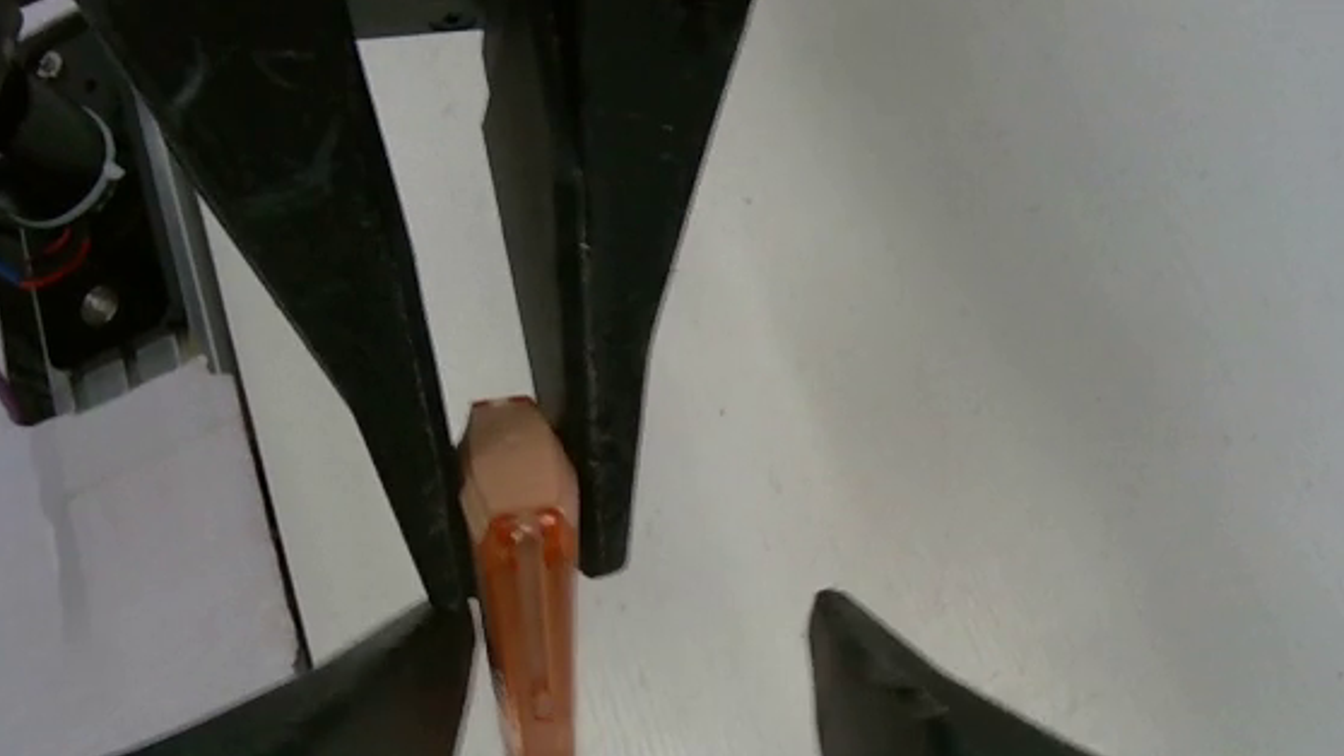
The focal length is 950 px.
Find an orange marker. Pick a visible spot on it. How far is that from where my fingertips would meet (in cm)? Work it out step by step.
Where the fingertips would meet: at (640, 612), depth: about 14.9 cm
Orange marker: at (521, 482), depth: about 11.2 cm
Ahead = object depth - fingertip depth = 11.2 - 14.9 = -3.7 cm
Right of the fingertips: about -1.3 cm
Down from the fingertips: about -2.0 cm
Straight-line distance = sqrt(ahead^2 + right^2 + down^2) = sqrt((-3.7)^2 + (-1.3)^2 + (-2.0)^2) = 4.4 cm
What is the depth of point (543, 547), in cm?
11.4
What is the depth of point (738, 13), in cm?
8.4
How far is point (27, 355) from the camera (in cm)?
46.2
